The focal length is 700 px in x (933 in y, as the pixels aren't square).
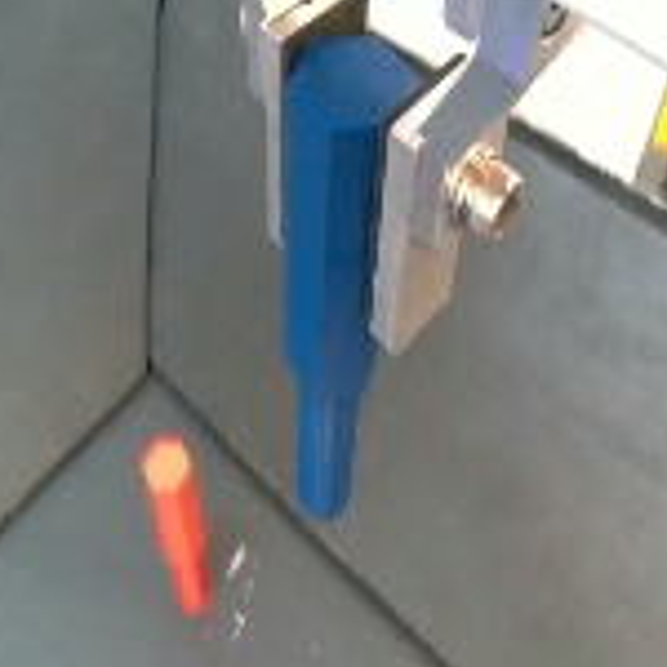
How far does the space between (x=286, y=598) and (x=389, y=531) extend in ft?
0.216

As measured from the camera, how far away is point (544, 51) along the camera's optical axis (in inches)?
4.00

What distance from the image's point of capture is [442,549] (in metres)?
0.374

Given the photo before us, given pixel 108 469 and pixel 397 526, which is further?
pixel 108 469

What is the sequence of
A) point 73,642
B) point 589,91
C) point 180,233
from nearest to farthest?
point 73,642
point 180,233
point 589,91

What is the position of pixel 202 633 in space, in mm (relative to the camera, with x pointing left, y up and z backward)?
(73, -126, -380)

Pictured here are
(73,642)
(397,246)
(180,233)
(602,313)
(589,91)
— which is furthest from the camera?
(589,91)

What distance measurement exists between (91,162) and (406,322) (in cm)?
36.1

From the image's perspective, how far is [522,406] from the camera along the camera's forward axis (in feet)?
1.184

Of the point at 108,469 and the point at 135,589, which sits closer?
the point at 135,589

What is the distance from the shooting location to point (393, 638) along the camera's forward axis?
384mm

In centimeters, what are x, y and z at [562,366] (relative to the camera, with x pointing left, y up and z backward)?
(-11.5, -1.3, -35.3)

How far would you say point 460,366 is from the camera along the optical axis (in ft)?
1.229

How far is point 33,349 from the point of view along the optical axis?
42.0 cm

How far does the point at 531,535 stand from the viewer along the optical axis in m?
0.355

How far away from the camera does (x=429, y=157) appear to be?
0.375ft

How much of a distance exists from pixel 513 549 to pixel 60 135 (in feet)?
1.073

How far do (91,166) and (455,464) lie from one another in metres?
0.269

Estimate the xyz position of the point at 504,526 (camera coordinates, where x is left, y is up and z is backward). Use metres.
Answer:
(-0.089, -0.076, -0.361)

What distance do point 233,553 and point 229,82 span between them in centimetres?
22.0

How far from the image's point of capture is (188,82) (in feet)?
1.520

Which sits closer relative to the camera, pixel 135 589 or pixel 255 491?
pixel 135 589

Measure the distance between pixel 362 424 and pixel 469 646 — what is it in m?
0.108
